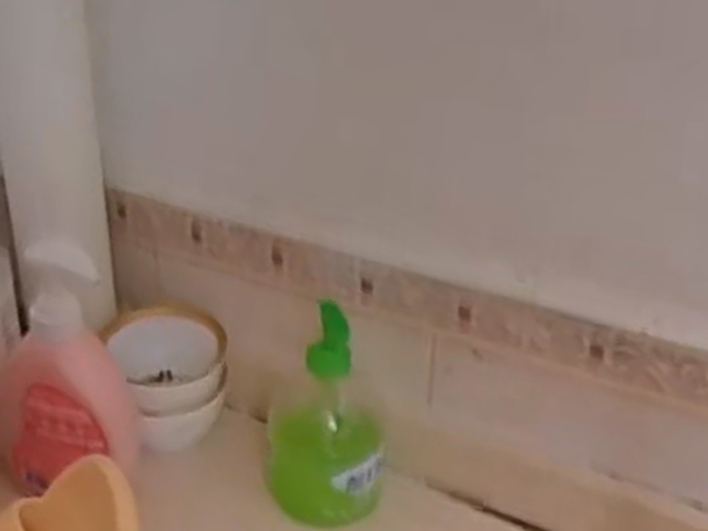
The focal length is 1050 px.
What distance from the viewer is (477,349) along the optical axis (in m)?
0.74

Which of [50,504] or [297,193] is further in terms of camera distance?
[297,193]

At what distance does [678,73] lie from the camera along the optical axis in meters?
0.64

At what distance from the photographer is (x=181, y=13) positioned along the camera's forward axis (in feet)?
2.38

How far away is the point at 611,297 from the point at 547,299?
1.56 inches

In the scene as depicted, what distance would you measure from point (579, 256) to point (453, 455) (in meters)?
0.19

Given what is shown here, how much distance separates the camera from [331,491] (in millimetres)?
732

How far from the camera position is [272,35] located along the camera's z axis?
709 mm

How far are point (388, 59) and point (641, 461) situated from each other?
1.002 ft

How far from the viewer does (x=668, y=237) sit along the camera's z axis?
25.92 inches

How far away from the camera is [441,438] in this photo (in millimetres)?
780

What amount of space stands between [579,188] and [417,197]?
4.16 inches

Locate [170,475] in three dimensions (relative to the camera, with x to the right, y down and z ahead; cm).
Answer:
(-13.6, 15.6, 76.6)

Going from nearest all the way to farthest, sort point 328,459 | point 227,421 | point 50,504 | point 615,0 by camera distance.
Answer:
point 50,504
point 615,0
point 328,459
point 227,421

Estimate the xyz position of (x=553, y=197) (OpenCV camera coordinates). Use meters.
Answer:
(0.125, -0.043, 0.681)

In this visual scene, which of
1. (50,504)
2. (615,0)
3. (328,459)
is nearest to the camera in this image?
(50,504)

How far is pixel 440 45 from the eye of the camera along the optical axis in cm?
67.4

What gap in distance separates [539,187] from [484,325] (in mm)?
104

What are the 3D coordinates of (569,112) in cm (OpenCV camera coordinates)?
(13.2, -9.5, 66.5)

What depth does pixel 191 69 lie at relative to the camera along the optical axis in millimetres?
740

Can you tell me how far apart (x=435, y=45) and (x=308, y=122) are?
0.345 feet

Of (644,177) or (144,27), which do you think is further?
(144,27)

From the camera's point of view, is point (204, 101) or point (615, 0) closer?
point (615, 0)
